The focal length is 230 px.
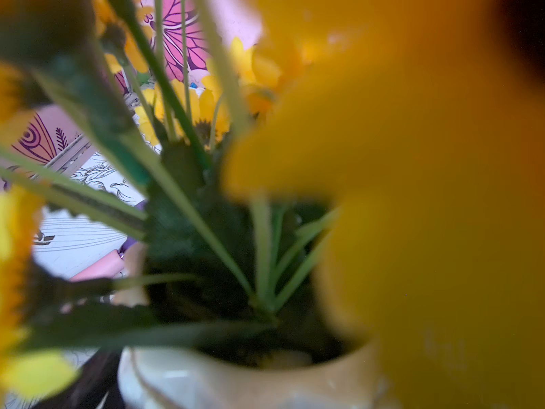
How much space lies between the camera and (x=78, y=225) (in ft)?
0.737

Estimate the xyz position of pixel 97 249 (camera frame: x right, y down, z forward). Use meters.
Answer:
(-0.171, 0.041, 0.215)

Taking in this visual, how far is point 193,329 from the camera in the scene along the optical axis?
6.7 centimetres

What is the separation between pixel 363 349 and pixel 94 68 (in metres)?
0.095

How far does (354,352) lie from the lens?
64mm

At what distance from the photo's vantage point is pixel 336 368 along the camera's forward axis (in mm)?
62

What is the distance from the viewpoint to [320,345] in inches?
3.01

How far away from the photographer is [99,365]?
0.066 meters

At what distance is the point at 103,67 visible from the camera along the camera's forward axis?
5.5cm

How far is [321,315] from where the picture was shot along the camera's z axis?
0.076 metres

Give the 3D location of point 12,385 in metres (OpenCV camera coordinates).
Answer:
(-0.068, 0.045, 0.057)

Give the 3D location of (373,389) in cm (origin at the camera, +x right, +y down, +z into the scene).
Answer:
(2.6, 4.4, 6.1)

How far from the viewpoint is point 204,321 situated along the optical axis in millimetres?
77
